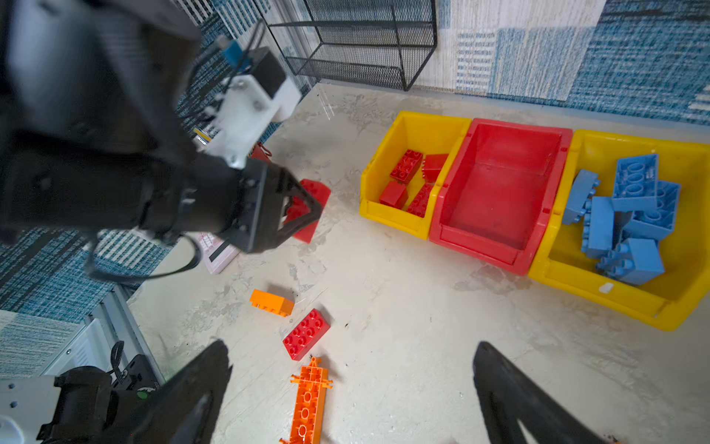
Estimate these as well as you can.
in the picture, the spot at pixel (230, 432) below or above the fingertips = below
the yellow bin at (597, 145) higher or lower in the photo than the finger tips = higher
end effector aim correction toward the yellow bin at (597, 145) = right: 30.0 centimetres, up: 2.8 centimetres
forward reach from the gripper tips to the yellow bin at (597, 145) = 25.0 centimetres
